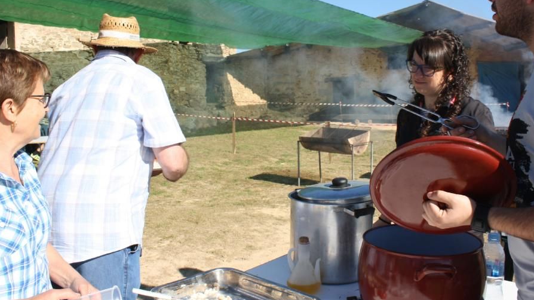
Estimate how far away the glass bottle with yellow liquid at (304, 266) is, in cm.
172.1
